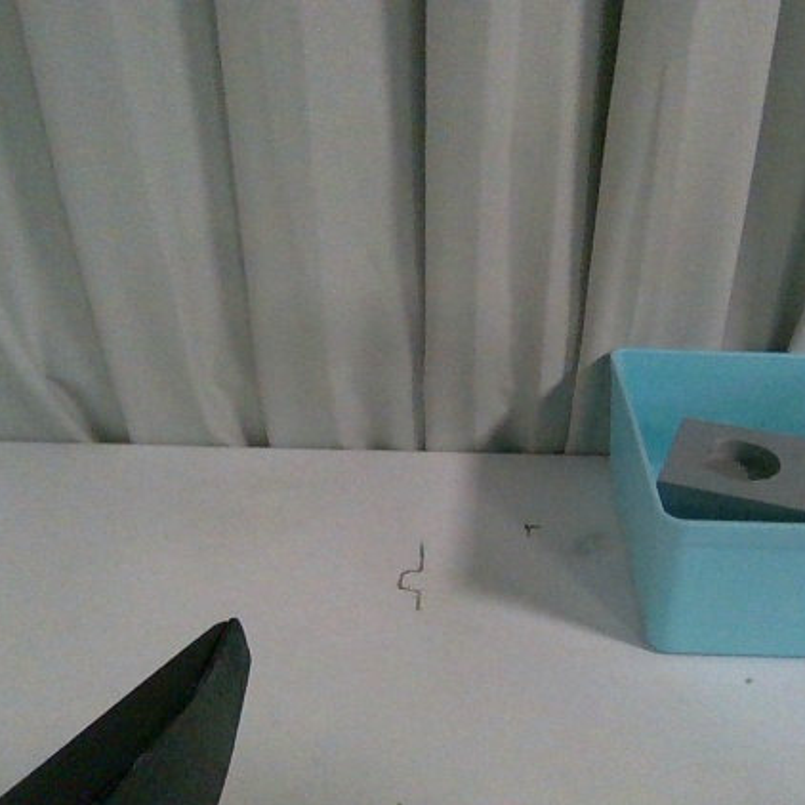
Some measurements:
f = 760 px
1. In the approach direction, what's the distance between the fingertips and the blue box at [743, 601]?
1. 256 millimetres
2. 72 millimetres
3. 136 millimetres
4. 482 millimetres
1. 256 millimetres
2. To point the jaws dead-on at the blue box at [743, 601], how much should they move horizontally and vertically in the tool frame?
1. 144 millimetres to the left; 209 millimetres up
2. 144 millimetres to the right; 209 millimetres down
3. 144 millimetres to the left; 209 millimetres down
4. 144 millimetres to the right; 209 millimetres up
2. 144 millimetres to the right; 209 millimetres down
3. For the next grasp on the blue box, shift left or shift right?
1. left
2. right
2. right
